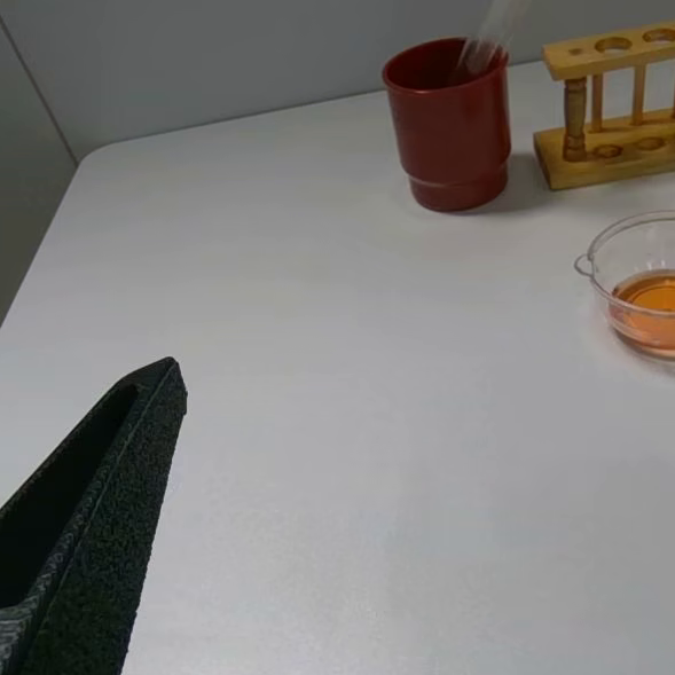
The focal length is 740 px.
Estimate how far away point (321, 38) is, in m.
0.642
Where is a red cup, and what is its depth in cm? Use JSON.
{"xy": [449, 118], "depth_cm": 45.9}
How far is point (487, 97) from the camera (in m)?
0.456
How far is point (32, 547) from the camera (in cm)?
8.1
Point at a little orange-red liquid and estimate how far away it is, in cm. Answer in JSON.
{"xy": [674, 336], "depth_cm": 37.4}
